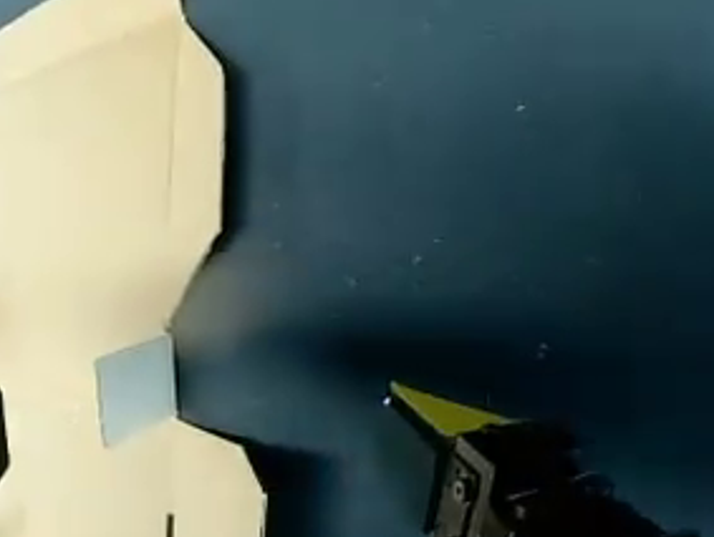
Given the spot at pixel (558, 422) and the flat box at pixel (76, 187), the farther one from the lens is the flat box at pixel (76, 187).
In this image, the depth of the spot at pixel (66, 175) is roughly 24.2 centimeters.
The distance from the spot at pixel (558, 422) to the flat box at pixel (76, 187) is 23.7 centimeters.
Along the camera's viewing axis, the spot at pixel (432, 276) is 16.2 centimeters out.
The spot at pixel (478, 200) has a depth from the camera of 15.6 centimeters.
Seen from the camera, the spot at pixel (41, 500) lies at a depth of 25.4 centimeters.
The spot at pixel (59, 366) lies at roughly 24.4 centimeters from the camera.
